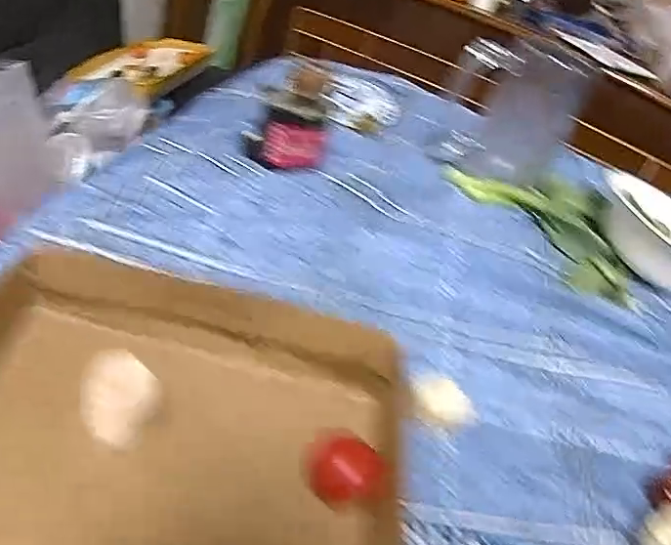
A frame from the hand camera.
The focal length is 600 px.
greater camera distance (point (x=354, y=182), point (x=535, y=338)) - Point (x=354, y=182).
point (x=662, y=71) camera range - 93.3 cm.
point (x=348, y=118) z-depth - 60.1 cm.
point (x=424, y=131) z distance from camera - 62.7 cm.
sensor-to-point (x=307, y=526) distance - 23.5 cm.
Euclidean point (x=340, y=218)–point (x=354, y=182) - 6.7 cm.
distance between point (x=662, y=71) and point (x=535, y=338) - 82.2 cm.
